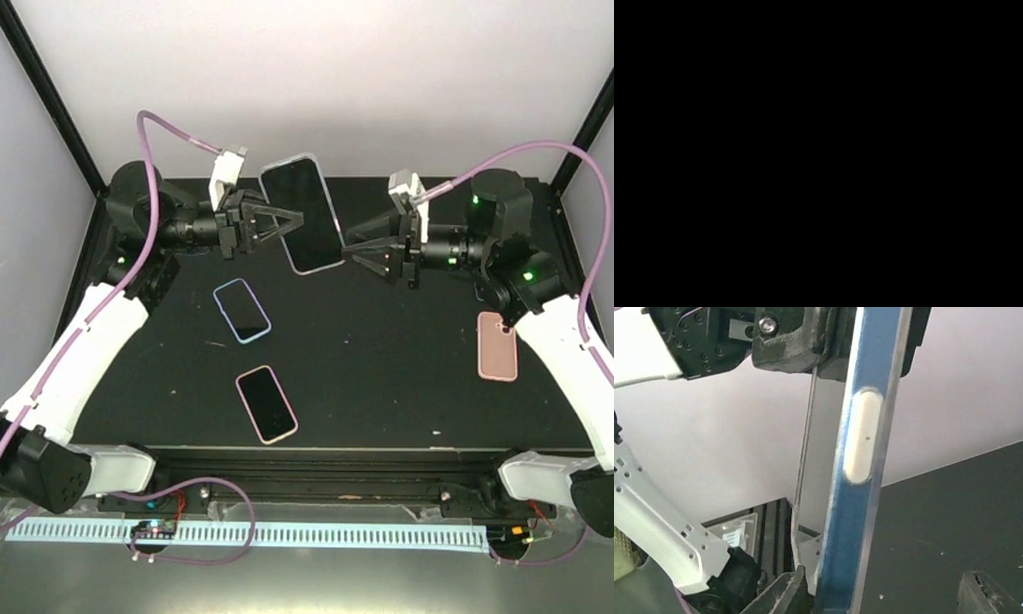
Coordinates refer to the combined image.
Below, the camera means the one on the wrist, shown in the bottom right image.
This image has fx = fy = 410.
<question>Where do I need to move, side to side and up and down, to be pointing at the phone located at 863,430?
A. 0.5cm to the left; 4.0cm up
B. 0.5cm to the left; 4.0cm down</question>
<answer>A</answer>
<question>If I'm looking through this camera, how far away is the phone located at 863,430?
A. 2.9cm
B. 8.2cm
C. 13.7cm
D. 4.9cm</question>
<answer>B</answer>
